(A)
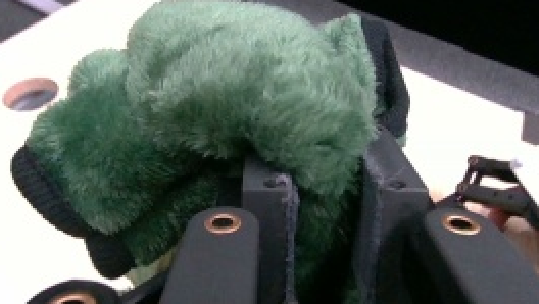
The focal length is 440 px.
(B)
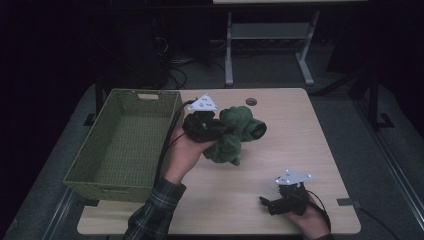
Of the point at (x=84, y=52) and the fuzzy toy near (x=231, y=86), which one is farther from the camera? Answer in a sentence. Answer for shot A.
The point at (x=84, y=52) is the more distant one.
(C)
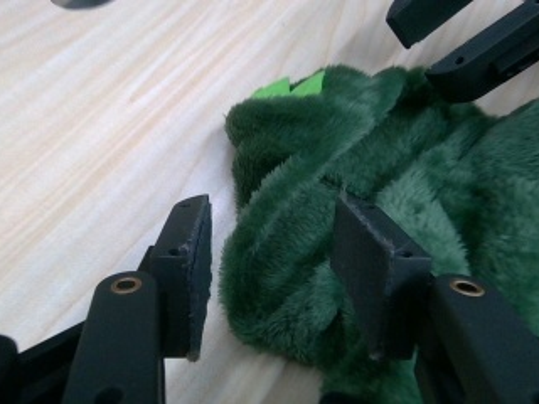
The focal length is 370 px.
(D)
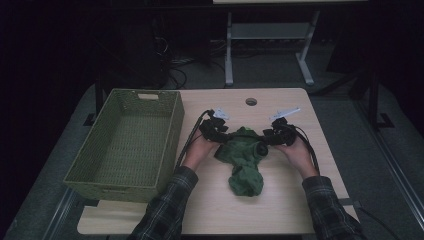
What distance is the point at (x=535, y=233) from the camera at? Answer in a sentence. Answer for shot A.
It's 0.34m away.
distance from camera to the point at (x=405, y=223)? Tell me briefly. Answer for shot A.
About 0.08m.
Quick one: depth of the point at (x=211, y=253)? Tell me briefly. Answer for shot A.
0.06m or so.
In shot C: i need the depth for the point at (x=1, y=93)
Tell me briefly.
Maybe 0.19m.
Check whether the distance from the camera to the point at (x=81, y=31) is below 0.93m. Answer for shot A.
yep
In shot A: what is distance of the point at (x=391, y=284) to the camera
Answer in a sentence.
I'd estimate 0.08m.
